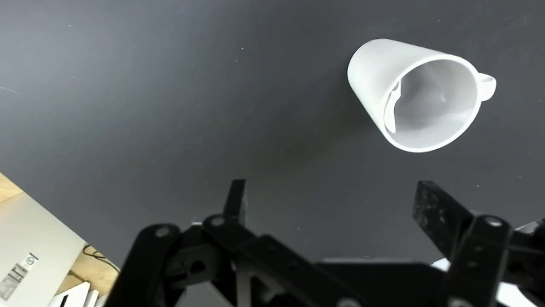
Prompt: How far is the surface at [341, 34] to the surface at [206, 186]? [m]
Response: Approximately 0.263 metres

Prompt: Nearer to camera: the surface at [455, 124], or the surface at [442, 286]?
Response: The surface at [442, 286]

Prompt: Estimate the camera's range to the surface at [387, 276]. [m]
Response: Approximately 0.090 metres

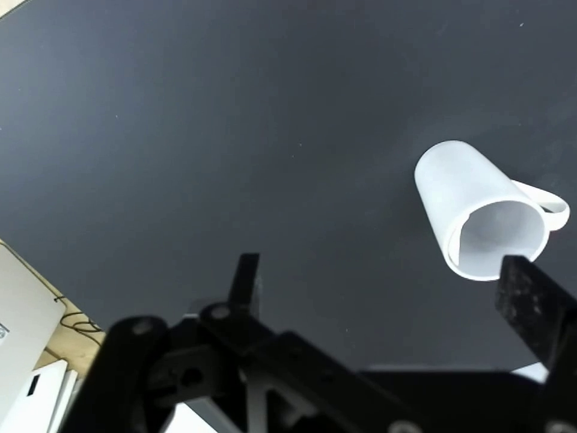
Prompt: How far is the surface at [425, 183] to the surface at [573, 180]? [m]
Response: Approximately 0.184 metres

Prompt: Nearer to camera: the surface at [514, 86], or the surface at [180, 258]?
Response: The surface at [514, 86]

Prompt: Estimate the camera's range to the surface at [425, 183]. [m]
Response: Approximately 0.428 metres

